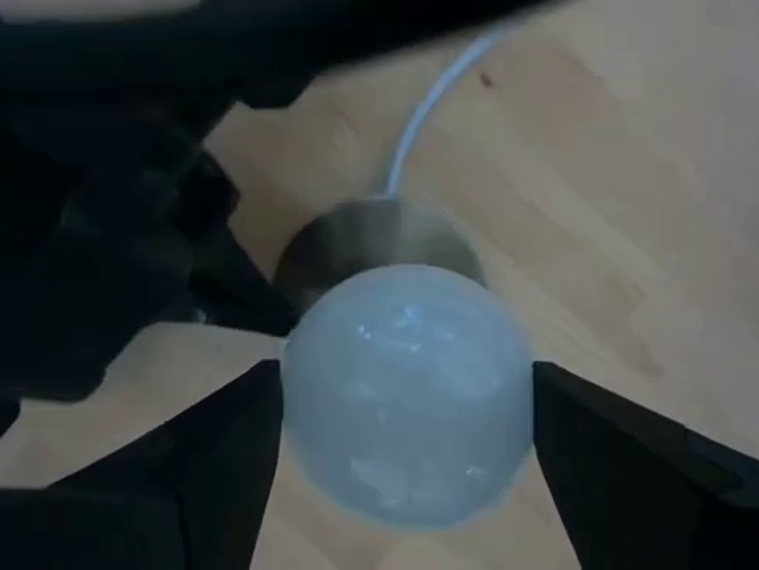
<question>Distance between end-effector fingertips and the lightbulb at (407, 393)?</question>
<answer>Close to 6 millimetres.</answer>
